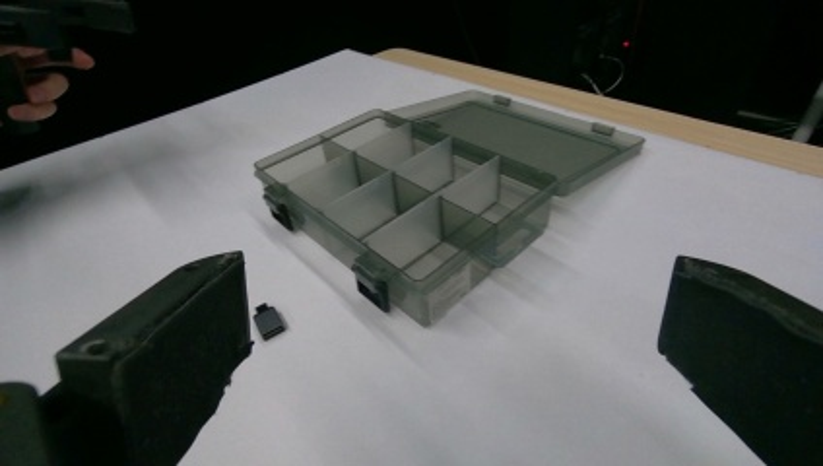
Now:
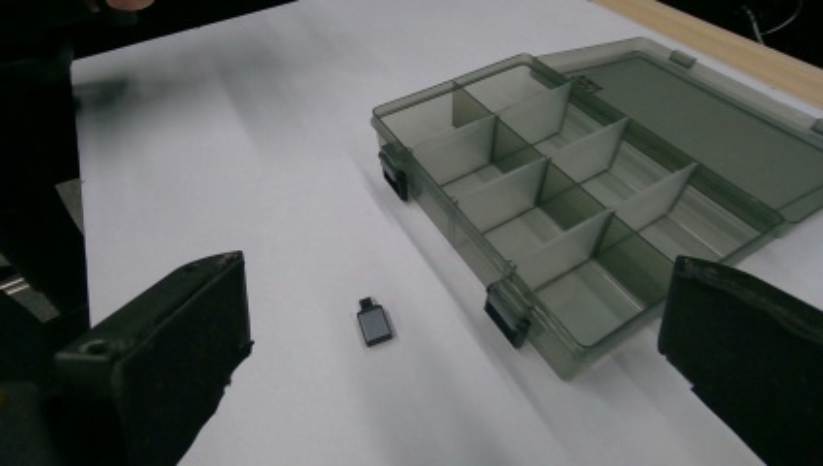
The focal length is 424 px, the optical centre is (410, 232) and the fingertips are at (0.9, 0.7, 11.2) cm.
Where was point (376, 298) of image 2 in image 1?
[270, 303]
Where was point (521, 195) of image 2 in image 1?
[381, 205]
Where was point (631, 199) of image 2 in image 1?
[452, 185]
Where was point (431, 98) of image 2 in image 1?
[304, 150]
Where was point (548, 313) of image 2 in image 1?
[392, 267]
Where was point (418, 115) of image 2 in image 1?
[295, 165]
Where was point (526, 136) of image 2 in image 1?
[382, 164]
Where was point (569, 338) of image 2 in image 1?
[408, 279]
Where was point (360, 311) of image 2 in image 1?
[255, 314]
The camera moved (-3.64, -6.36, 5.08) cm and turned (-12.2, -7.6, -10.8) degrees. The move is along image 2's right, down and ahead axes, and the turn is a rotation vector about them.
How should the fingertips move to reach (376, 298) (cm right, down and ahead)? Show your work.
Same point in image 1: (270, 303)
Lens distortion: small
Corrected for the turn = (270, 303) rotated by (12.2, 7.6, 10.8) degrees = (329, 190)
Shift in y = 190 − 298 = -108 px
Pixels from centre = 190 − 232 = -42 px
Depth = (focal length × move down − pixels from centre × move ahead) / shift = (424 × (-6.36) − (-42) × 5.08) / (-108) = (-2696.64 − (-213.36)) / (-108) = -2483.28 / (-108) = 23.0 cm
Right of the camera = (x − centre x) × depth / focal length = (376 − 410) × 23.0 / 424 = -1.8 cm
Down from the camera = (y − centre y) × depth / focal length = (298 − 232) × 23.0 / 424 = 3.6 cm
From the fingertips = (right, down, depth) − fingertips = (-1.8, 3.6, 23.0) − (0.9, 0.7, 11.2) = (-2.7, 2.9, 11.8) cm
If I closed now, would that point be between the fingertips? no
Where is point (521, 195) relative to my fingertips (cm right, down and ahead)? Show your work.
Same point in image 1: (381, 205)
Lens distortion: small
Corrected for the turn = (381, 205) rotated by (12.2, 7.6, 10.8) degrees = (452, 112)
Shift in y = 112 − 195 = -83 px
Pixels from centre = 112 − 232 = -120 px
Depth = (focal length × move down − pixels from centre × move ahead) / shift = (424 × (-6.36) − (-120) × 5.08) / (-83) = (-2696.64 − (-609.6)) / (-83) = -2087.04 / (-83) = 25.1 cm
Right of the camera = (x − centre x) × depth / focal length = (521 − 410) × 25.1 / 424 = 6.6 cm
Down from the camera = (y − centre y) × depth / focal length = (195 − 232) × 25.1 / 424 = -2.2 cm
From the fingertips = (right, down, depth) − fingertips = (6.6, -2.2, 25.1) − (0.9, 0.7, 11.2) = (5.7, -2.9, 13.9) cm
If I closed now, would that point be between the fingertips? no
